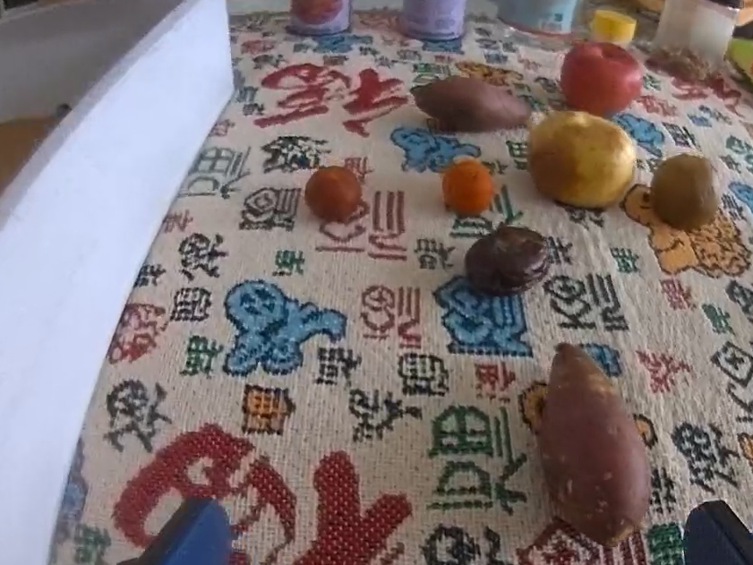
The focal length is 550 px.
Q1. Someone sees this photo directly on a screen. Which half, right or left, should they look at to find the sweet potato at (591, 447)?
A1. Right

Q2. Does nudging the dark date at (508, 259) on its left side, as the camera sees it, move it farther or closer, relative to the kiwi at (685, 187)?
A2. Closer

Q3. To protect a centred gripper from the red apple at (602, 75), on which side should a bumper pad go, right or left?
A3. Right

